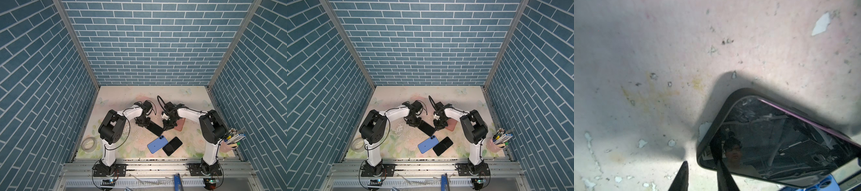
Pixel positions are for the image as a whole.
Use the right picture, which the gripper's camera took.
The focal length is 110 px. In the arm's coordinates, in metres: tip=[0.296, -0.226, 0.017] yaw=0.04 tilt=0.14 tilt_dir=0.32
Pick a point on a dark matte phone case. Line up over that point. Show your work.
Dark matte phone case: pixel (723, 113)
Spot straight below the gripper: (701, 165)
Error right in the picture ≈ 0.017 m
Error up in the picture ≈ 0.045 m
Picture right, in the arm's axes = (cos(yaw), sin(yaw)) = (cos(0.04), sin(0.04)) = (0.999, 0.040)
Picture up, in the arm's axes = (-sin(yaw), cos(yaw)) = (-0.040, 0.999)
Move = error right × picture right + error up × picture up = 0.017 × (0.999, 0.040) + 0.045 × (-0.040, 0.999) = (0.015, 0.046) m
Target = tip + move = (0.296, -0.226) + (0.015, 0.046) = (0.311, -0.180) m
Length of the move = √(0.015² + 0.046²) = 0.048 m
Lined up before moving (within 0.02 m)? 0.048 ≥ 0.02, so no
